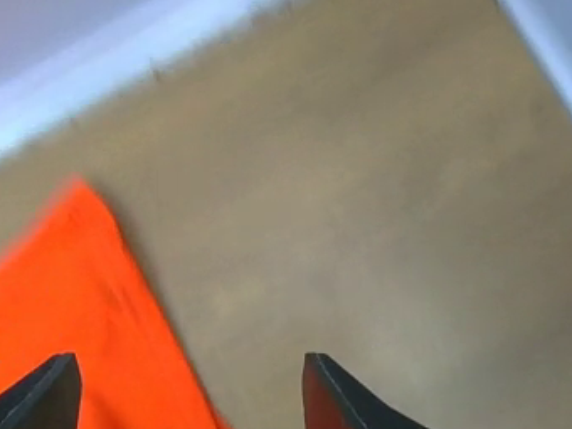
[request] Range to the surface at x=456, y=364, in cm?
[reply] About 33.5 centimeters
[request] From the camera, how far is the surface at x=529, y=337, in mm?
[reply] About 335 millimeters
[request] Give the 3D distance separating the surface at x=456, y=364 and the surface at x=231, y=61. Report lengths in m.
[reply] About 0.202 meters
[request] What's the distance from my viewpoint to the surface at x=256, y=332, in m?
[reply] About 0.344 meters
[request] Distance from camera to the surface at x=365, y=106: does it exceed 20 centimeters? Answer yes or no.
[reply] Yes
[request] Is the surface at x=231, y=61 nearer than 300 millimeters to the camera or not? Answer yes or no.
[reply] No
